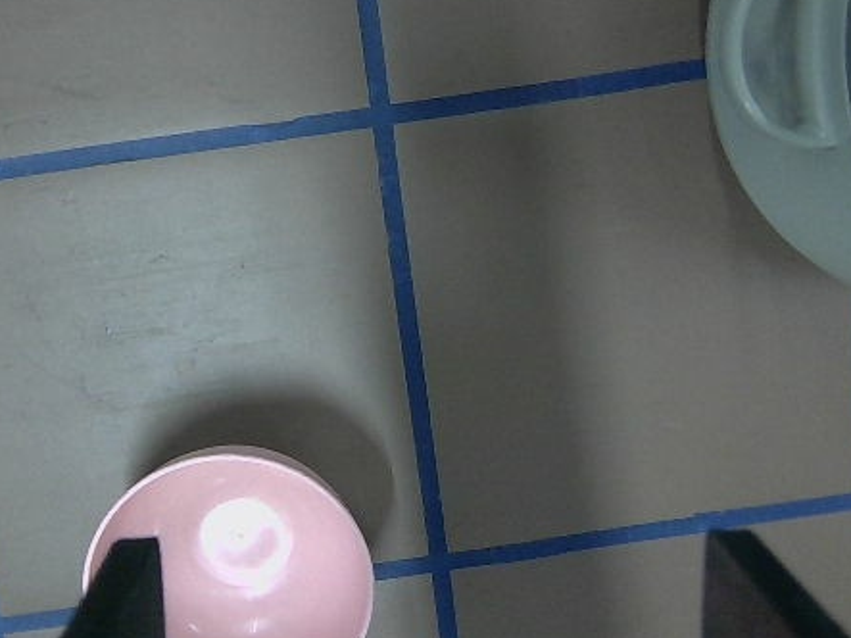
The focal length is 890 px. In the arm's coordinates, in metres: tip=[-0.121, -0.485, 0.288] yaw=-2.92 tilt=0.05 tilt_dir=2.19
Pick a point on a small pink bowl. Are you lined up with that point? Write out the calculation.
Small pink bowl: pixel (267, 567)
Where the gripper would land: (371, 265)
Gap right in the picture ≈ -0.055 m
Gap up in the picture ≈ -0.157 m
Picture right, in the arm's axes = (cos(yaw), sin(yaw)) = (cos(-2.92), sin(-2.92)) = (-0.976, -0.220)
Picture up, in the arm's axes = (-sin(yaw), cos(yaw)) = (0.220, -0.976)
Move = gap right × picture right + gap up × picture up = -0.055 × (-0.976, -0.220) + (-0.157) × (0.220, -0.976) = (0.019, 0.165) m
Target = tip + move = (-0.121, -0.485) + (0.019, 0.165) = (-0.102, -0.320) m
Length of the move = √(0.019² + 0.165²) = 0.166 m
Lined up (within 0.02 m)? 0.166 ≥ 0.02, so no
